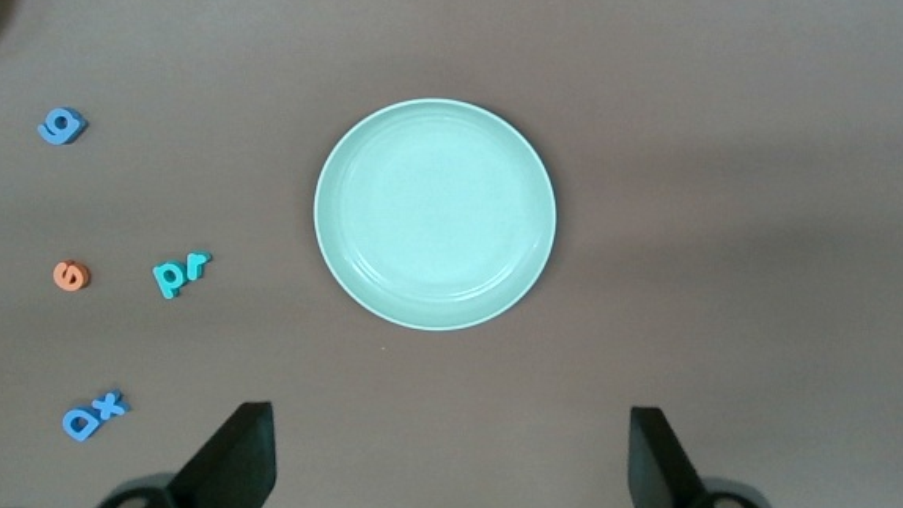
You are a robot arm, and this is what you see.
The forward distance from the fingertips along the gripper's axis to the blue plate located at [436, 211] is 36 centimetres.
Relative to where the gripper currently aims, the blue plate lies 4 centimetres left and 1 centimetre up.
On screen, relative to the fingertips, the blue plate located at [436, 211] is higher.
